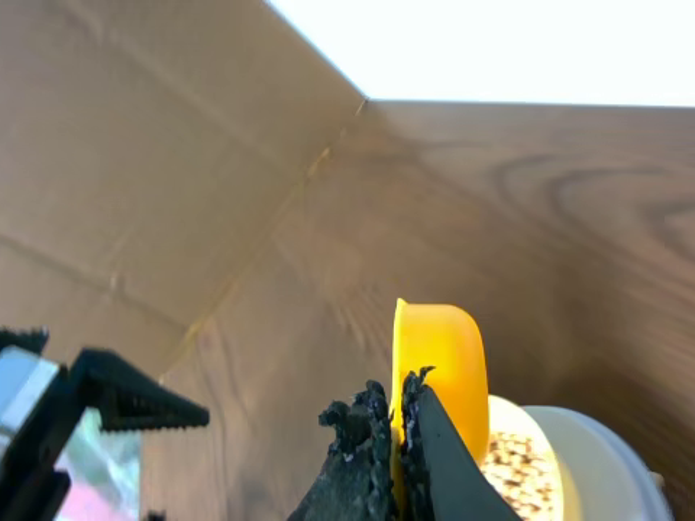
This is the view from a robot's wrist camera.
- depth check: the spot at [462, 38] vs the spot at [692, 400], which is farther
(A) the spot at [692, 400] (B) the spot at [462, 38]
- B
- depth check: the spot at [119, 349] vs the spot at [298, 449], which is farther
(A) the spot at [119, 349] (B) the spot at [298, 449]
- A
- depth check: the spot at [129, 401] vs the spot at [519, 368], which is farther
(A) the spot at [519, 368] (B) the spot at [129, 401]
- A
- Not the pixel distance, the real one: how far is the spot at [119, 349] from the spot at [692, 400]?
(A) 96.0 cm (B) 143.5 cm
- A
- Can you tell how far the spot at [647, 256] is from the camera?
(A) 33.2 cm (B) 51.8 cm
- A
- Measure how far the spot at [298, 449] and the spot at [462, 38] are from each other.
(A) 192.6 cm (B) 50.0 cm (C) 98.1 cm
- B
- Taking depth into account, what's the distance between the spot at [519, 368] and the spot at [129, 401]?
(A) 28.3 cm (B) 15.4 cm
- A
